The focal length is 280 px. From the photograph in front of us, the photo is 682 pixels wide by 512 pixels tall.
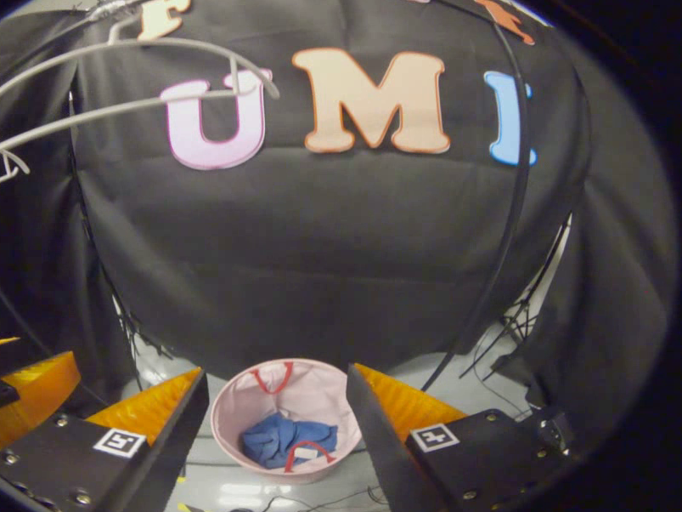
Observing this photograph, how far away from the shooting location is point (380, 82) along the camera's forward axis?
470mm

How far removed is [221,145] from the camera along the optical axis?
533mm

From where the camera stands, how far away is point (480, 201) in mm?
612

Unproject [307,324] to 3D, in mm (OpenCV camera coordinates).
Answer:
(-95, 235, 795)

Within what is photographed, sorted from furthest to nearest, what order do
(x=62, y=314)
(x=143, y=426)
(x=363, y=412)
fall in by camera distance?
(x=62, y=314) > (x=363, y=412) > (x=143, y=426)

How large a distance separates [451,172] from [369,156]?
203 mm

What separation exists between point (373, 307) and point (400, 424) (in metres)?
0.682

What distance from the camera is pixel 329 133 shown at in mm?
546

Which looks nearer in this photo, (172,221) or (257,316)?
(172,221)

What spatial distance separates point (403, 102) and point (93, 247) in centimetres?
97.3

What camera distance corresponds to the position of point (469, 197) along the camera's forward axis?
61.1 centimetres

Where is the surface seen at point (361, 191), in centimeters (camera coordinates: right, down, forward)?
(5.2, -16.7, 61.3)

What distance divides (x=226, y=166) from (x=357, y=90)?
1.193ft

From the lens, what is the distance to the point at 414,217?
2.109 feet

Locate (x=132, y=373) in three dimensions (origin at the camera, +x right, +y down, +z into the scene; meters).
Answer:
(-0.875, 0.599, 0.810)

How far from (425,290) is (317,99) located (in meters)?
0.612

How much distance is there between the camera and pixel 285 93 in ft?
1.626

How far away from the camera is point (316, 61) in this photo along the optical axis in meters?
0.440

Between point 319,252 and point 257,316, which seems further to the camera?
point 257,316

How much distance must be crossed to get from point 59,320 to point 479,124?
1.319 meters

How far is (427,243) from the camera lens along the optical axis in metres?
0.669

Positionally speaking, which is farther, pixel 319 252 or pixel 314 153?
pixel 319 252

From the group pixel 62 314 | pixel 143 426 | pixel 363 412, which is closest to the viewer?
pixel 143 426
